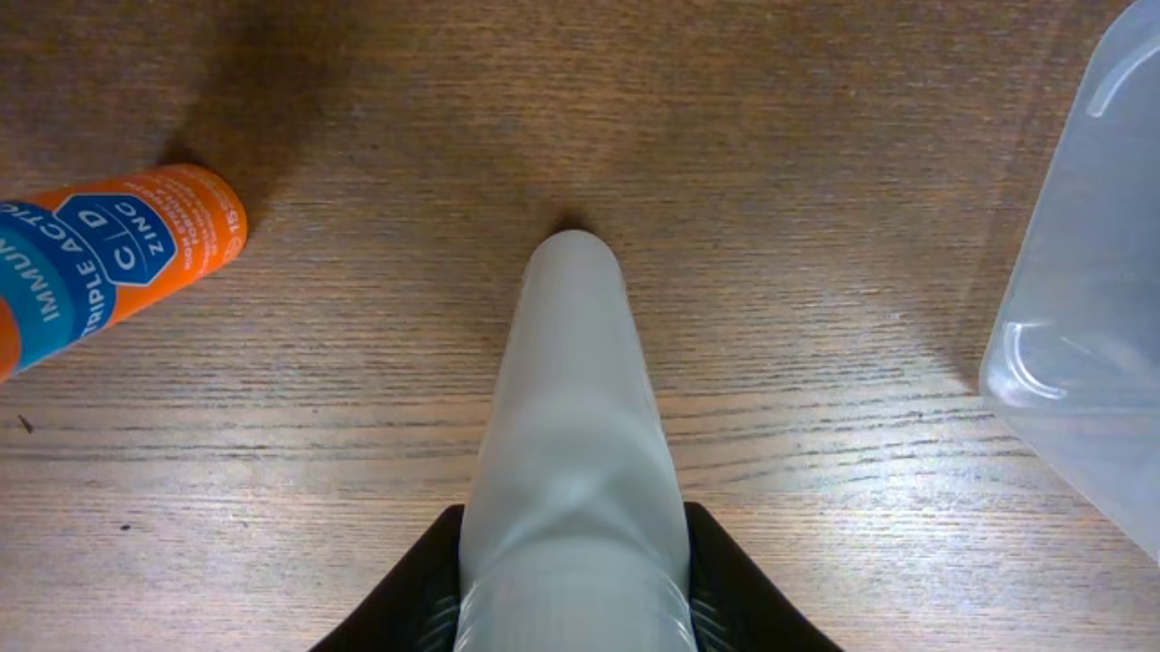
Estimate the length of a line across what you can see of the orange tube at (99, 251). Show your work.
Actual size ≈ 2.7 cm
Edge pixels: (66, 187), (133, 314)
Size in the image = √((133 − 66)² + (314 − 187)²) = 144 px
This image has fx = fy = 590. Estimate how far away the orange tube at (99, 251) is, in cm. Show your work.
Depth = focal length × actual size / size in the image = 590 × 2.7 / 144 = 11.1 cm
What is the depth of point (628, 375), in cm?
10.2
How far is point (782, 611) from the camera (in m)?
0.061
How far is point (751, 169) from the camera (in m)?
0.151
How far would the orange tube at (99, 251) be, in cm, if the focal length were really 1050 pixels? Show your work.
Depth = focal length × actual size / size in the image = 1050 × 2.7 / 144 = 19.7 cm
